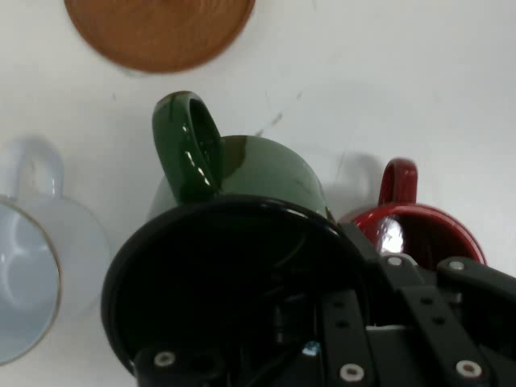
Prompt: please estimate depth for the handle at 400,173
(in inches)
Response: 13.6 in

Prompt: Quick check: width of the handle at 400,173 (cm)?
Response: 2.4 cm

